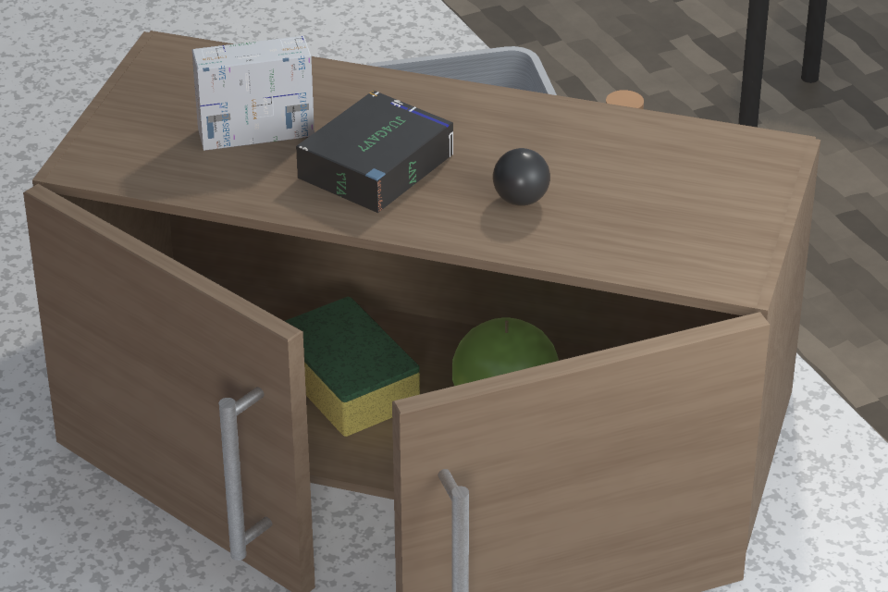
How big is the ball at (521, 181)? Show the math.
Real size ≈ 3.9 cm
Endpoints: (521, 148), (521, 205)
Apparent size = 205 − 148 = 57 px
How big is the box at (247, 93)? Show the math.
Real size ≈ 8.2 cm
Endpoints: (196, 100), (312, 86)
Apparent size = √((312 − 196)² + (100 − 86)²) = 117 px
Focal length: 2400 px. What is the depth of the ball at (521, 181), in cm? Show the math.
Distance = focal length × real size / apparent size = 2400 × 3.9 / 57 = 164.2 cm
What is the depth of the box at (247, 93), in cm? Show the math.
Distance = focal length × real size / apparent size = 2400 × 8.2 / 117 = 168.2 cm
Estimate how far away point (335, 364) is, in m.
1.820
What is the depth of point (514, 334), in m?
1.793
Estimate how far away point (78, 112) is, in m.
2.181
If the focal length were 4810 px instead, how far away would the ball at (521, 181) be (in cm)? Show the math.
Distance = focal length × real size / apparent size = 4810 × 3.9 / 57 = 329.1 cm
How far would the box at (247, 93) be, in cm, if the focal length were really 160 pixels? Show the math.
Distance = focal length × real size / apparent size = 160 × 8.2 / 117 = 11.2 cm
